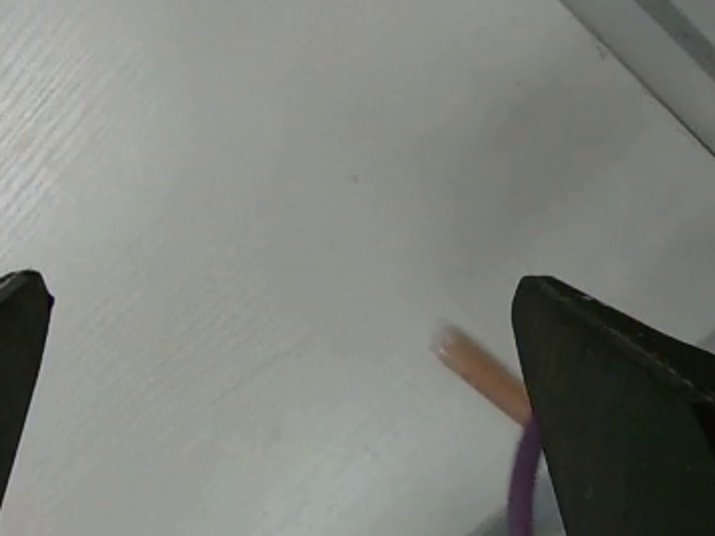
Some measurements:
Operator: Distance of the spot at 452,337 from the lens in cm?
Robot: 32.9cm.
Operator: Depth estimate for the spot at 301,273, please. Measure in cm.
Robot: 32.2cm.
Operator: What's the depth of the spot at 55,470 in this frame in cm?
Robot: 34.5cm.
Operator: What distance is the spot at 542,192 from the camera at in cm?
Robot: 31.4cm.
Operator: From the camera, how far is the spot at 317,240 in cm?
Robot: 31.9cm.
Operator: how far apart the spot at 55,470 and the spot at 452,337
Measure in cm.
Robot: 18.1cm.
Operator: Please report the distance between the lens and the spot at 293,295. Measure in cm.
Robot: 32.4cm.
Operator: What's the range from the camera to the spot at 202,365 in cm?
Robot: 33.2cm.
